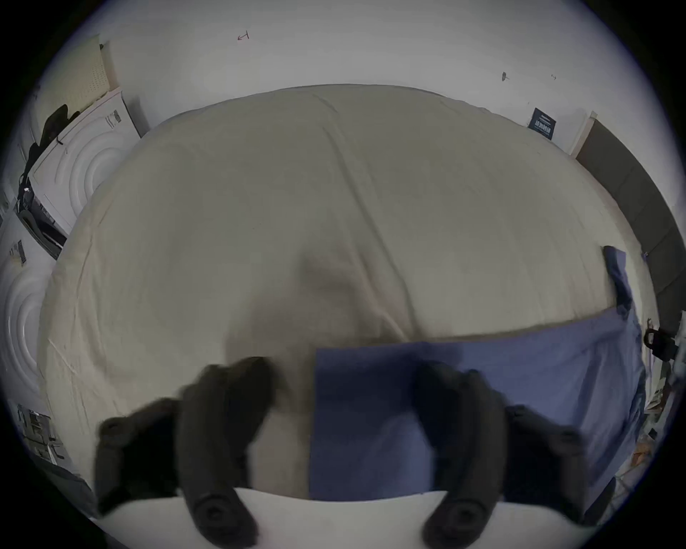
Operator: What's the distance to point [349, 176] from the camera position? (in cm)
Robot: That's 17.3 centimetres.
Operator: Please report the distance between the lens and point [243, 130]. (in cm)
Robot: It's 25.3 centimetres away.
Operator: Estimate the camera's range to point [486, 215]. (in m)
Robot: About 0.156 metres.
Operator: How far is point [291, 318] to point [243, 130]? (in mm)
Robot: About 328 millimetres, straight-line.
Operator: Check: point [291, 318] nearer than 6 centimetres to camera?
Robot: No.
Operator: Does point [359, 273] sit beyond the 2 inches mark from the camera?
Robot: Yes.
